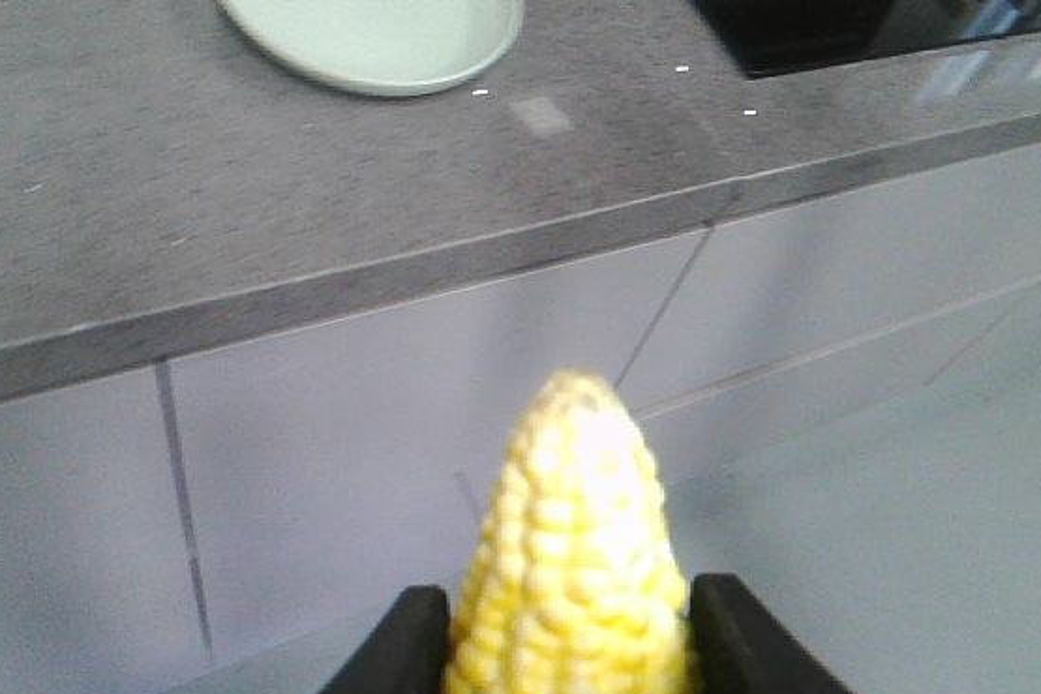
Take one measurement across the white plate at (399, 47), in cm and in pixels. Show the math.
True size ≈ 15.7 cm
Edges: (263, 47), (509, 47)
Apparent size = 509 − 263 = 246 px
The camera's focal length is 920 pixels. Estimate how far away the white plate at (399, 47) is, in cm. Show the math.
Distance from the camera = focal length × true size / apparent size = 920 × 15.7 / 246 = 58.7 cm
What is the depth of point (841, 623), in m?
1.455
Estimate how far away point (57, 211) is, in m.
0.482
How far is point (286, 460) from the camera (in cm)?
67.6
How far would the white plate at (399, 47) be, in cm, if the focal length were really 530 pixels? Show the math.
Distance from the camera = focal length × true size / apparent size = 530 × 15.7 / 246 = 33.8 cm
